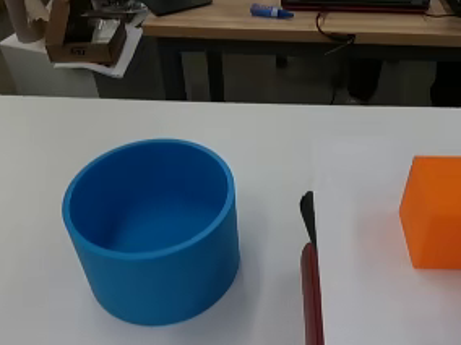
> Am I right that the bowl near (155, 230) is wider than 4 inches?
yes
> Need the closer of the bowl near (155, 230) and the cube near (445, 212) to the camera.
cube
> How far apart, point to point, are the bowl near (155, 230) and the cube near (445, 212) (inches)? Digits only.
14.2
